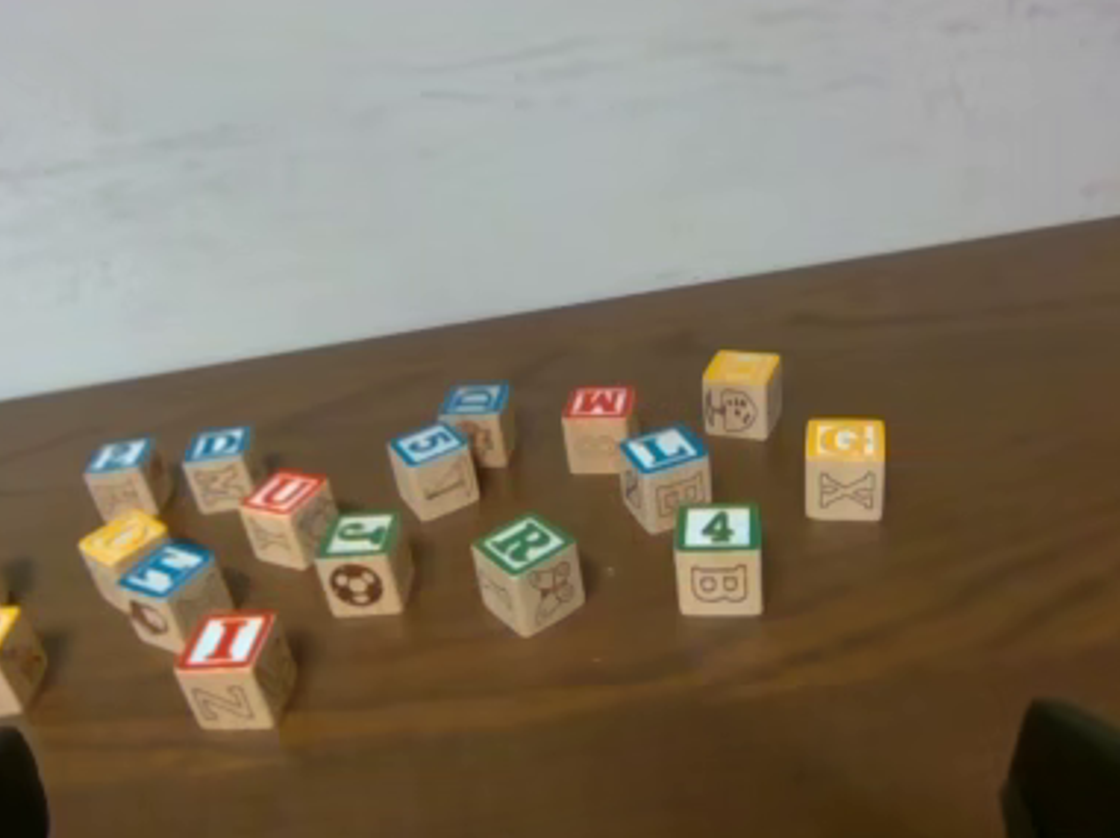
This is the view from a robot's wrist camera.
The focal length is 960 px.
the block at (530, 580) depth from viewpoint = 34.8cm
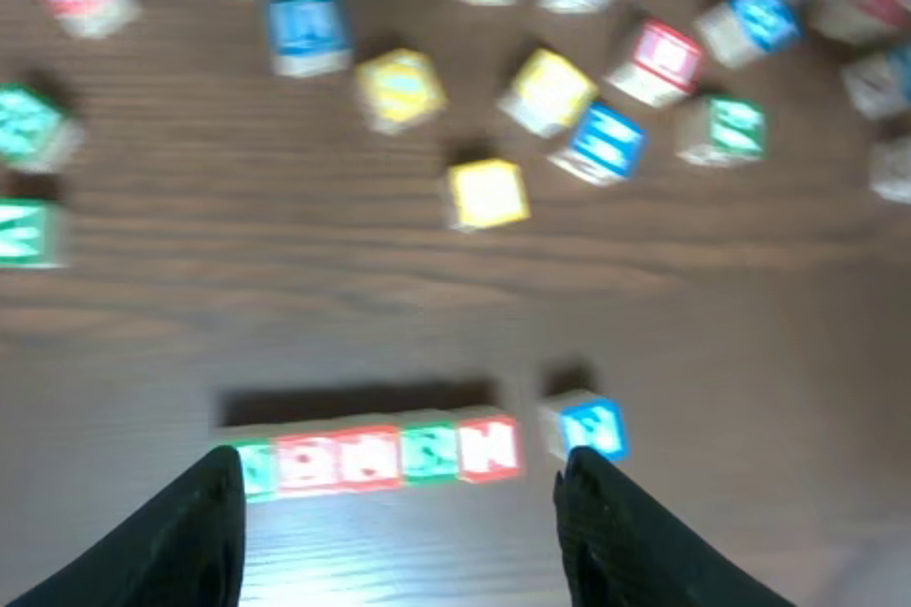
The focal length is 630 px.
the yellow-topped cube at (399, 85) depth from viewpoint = 32.0cm
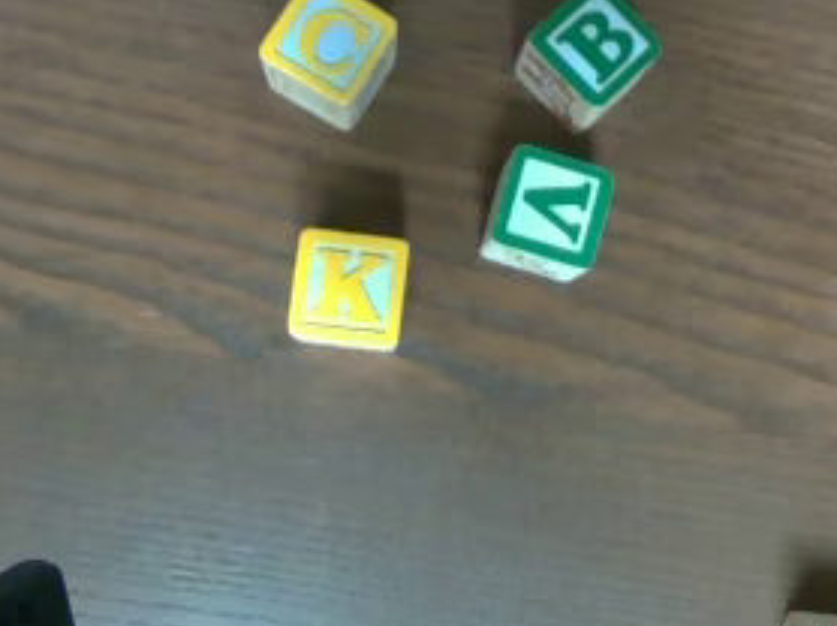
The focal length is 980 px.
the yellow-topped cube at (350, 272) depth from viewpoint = 26.9cm
